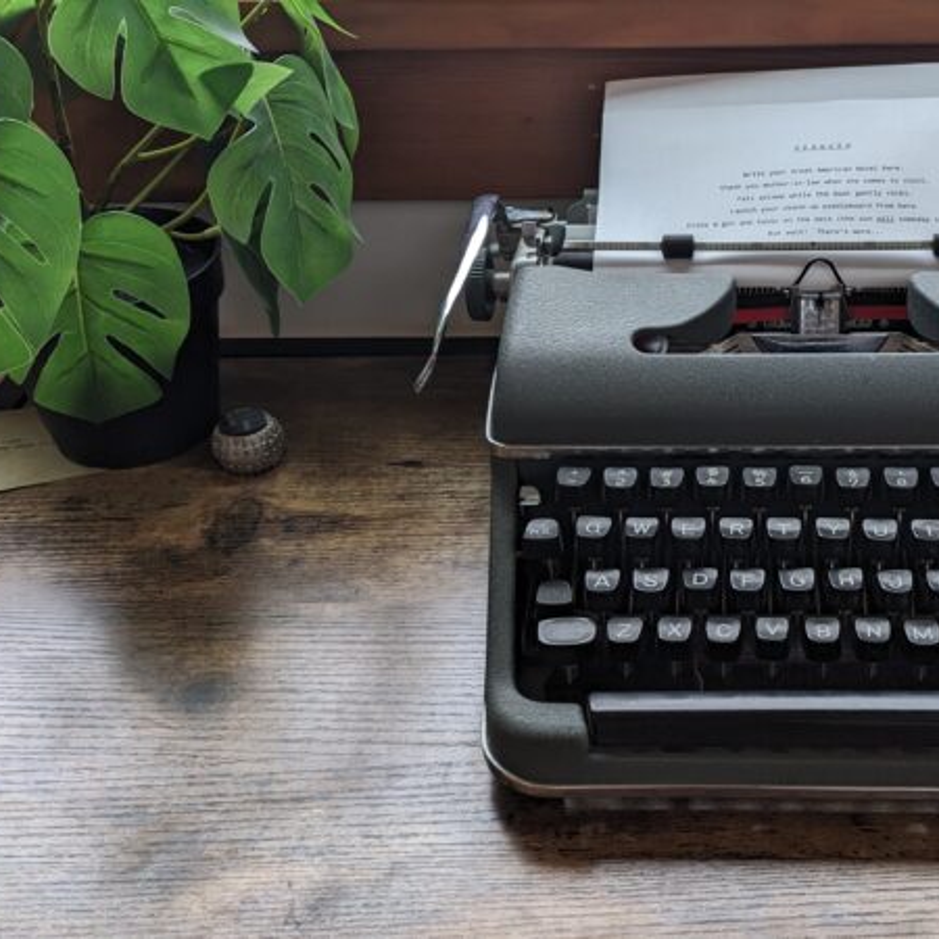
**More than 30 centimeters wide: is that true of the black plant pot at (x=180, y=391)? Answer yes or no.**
No.

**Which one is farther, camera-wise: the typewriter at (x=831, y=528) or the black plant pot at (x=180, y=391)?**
The black plant pot.

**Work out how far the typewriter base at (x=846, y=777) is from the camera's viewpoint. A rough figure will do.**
87 centimeters.

